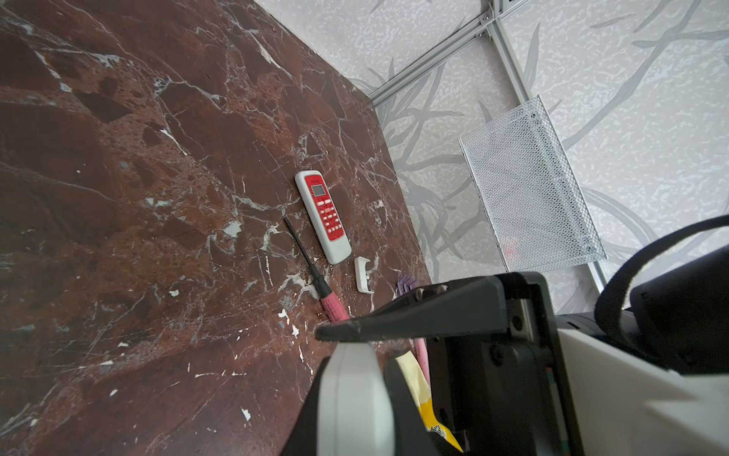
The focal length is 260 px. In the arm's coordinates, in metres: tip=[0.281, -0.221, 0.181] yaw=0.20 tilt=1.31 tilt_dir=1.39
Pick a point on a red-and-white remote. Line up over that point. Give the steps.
Red-and-white remote: pixel (310, 181)
Where the gripper would land: (153, 405)
Gap right in the image ≈ 0.081 m
Gap up in the image ≈ 0.256 m
Image right, in the arm's axes = (cos(yaw), sin(yaw)) = (cos(0.20), sin(0.20)) = (0.980, 0.199)
Image up, in the arm's axes = (-sin(yaw), cos(yaw)) = (-0.199, 0.980)
Move = gap right × image right + gap up × image up = 0.081 × (0.980, 0.199) + 0.256 × (-0.199, 0.980) = (0.028, 0.267) m
Target = tip + move = (0.281, -0.221) + (0.028, 0.267) = (0.309, 0.046) m
Distance to move = √(0.028² + 0.267²) = 0.268 m
Lined up already (within 0.02 m)? 0.268 ≥ 0.02, so no
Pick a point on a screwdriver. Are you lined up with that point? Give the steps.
Screwdriver: pixel (335, 311)
Where the gripper would land: (153, 405)
Gap right in the image ≈ 0.157 m
Gap up in the image ≈ 0.102 m
Image right, in the arm's axes = (cos(yaw), sin(yaw)) = (cos(0.20), sin(0.20)) = (0.980, 0.199)
Image up, in the arm's axes = (-sin(yaw), cos(yaw)) = (-0.199, 0.980)
Move = gap right × image right + gap up × image up = 0.157 × (0.980, 0.199) + 0.102 × (-0.199, 0.980) = (0.134, 0.131) m
Target = tip + move = (0.281, -0.221) + (0.134, 0.131) = (0.415, -0.090) m
Distance to move = √(0.134² + 0.131²) = 0.187 m
Lined up (within 0.02 m)? 0.187 ≥ 0.02, so no
